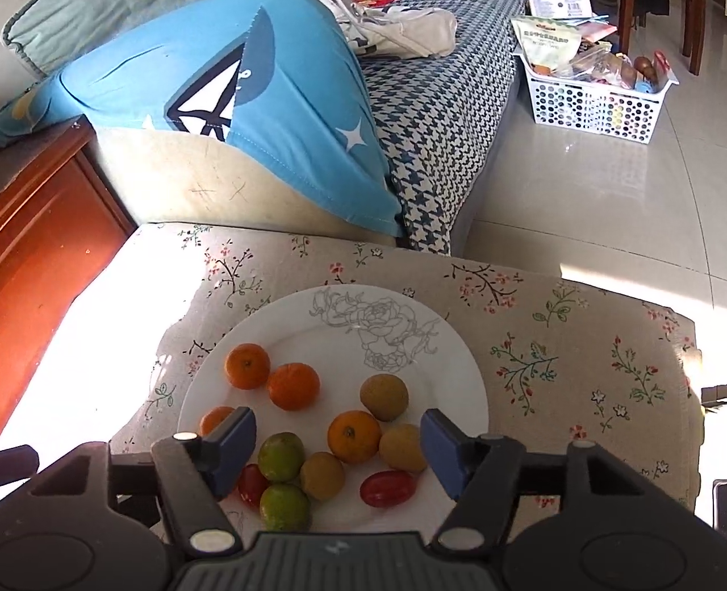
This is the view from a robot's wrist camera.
**Is it the case that the point at (587, 38) is closer to the camera than the point at (167, 427)? Write 1 for yes and 0 for no.**
0

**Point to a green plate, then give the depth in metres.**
There isn't a green plate in this view.

**Find a plate. Give the pixel, then the depth in metres.**
(462, 373), 0.25m

